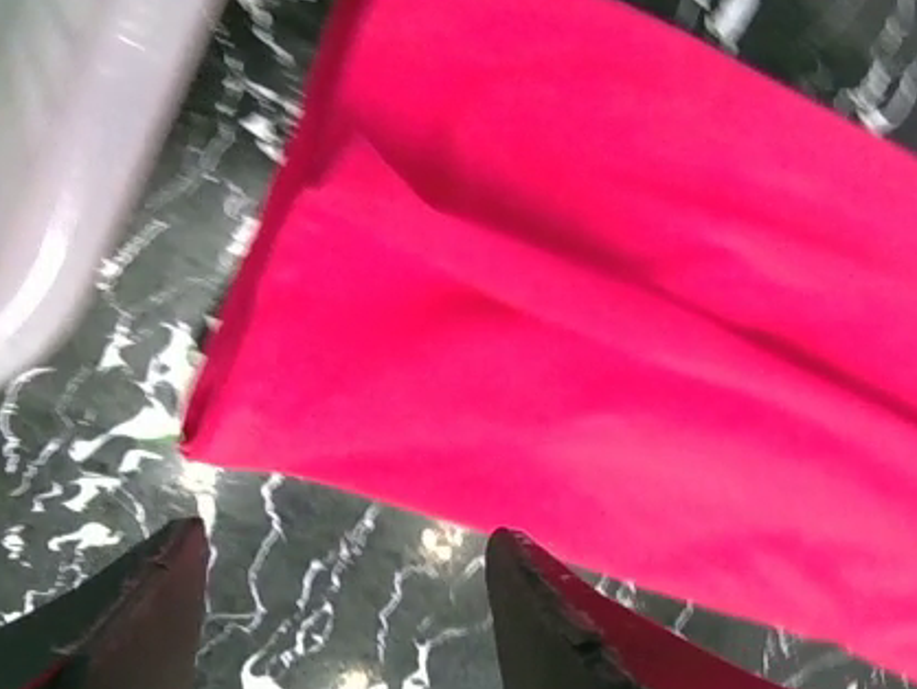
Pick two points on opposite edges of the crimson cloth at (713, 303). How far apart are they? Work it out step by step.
True size ≈ 17.8 cm
Edges: (612, 573), (792, 93)
Size in pixels = sqrt((792 - 612)^2 + (573 - 93)^2) = 513 px
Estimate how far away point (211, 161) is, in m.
0.236
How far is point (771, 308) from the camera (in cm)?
27.7
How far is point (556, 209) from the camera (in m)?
0.248
